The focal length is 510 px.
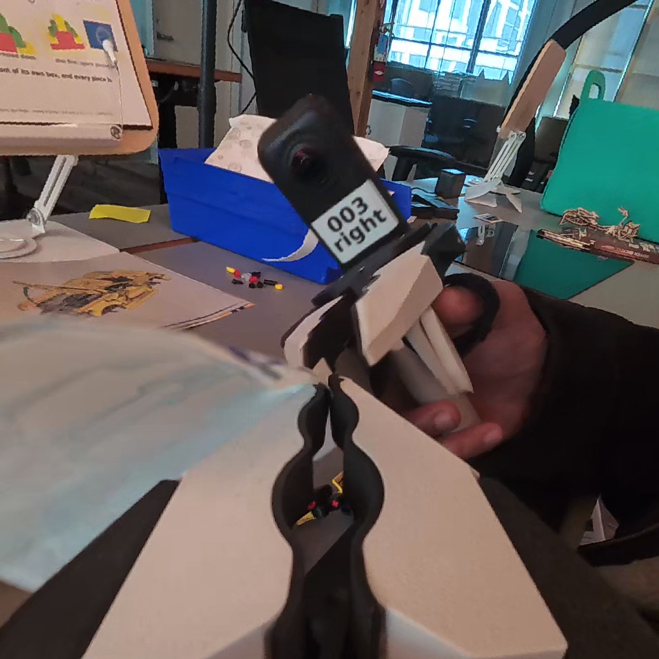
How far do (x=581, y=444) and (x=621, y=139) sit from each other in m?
1.22

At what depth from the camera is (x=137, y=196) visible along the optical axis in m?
3.41

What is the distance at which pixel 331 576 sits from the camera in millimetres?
233

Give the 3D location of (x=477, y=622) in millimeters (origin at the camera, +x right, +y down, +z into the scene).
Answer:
(20, 40, 63)

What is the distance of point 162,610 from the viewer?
0.07 metres

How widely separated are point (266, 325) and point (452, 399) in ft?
1.10

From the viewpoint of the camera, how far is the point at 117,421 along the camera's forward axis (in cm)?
11.9

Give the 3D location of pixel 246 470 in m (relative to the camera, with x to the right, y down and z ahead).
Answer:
(-0.016, 0.027, 0.094)

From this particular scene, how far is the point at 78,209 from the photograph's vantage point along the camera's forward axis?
9.419ft

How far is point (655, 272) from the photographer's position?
1039mm

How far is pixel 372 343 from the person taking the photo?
6.28 inches

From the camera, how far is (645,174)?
4.144 feet
